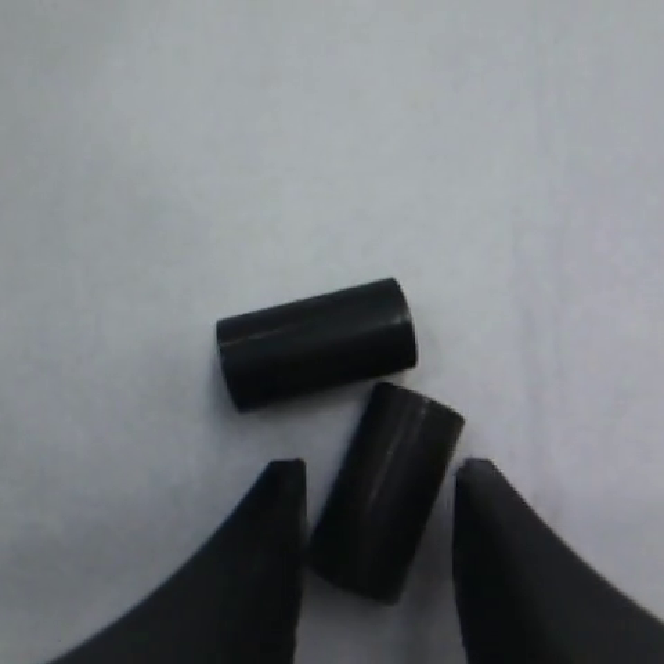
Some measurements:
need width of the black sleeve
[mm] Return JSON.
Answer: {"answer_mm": 18}
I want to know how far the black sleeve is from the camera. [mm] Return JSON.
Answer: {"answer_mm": 119}
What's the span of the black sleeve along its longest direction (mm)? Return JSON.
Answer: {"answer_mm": 35}
